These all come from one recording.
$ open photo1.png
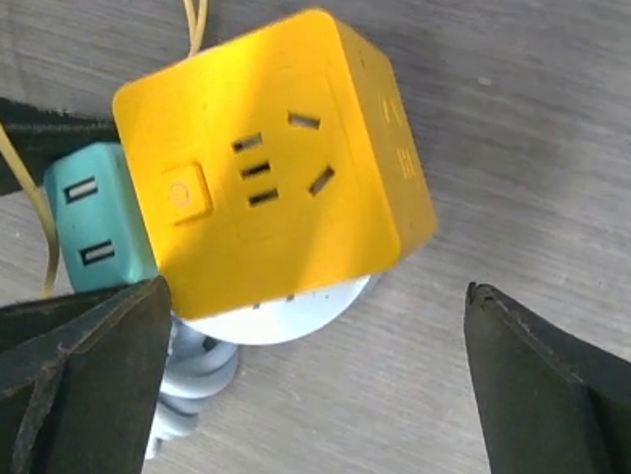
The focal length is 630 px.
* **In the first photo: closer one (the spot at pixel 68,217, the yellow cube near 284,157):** The yellow cube near 284,157
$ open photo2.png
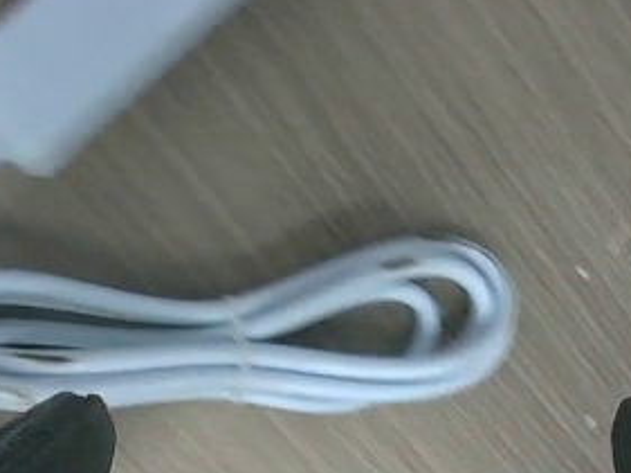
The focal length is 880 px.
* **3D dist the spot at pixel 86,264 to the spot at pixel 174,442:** 6.4 centimetres
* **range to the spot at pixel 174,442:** 28.6 centimetres
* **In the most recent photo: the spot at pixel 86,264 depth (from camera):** 27.6 centimetres
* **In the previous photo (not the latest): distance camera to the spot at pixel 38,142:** 16.7 centimetres
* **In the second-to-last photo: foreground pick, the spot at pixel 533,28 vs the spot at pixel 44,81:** The spot at pixel 533,28
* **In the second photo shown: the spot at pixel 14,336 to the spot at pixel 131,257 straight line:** 4.4 centimetres
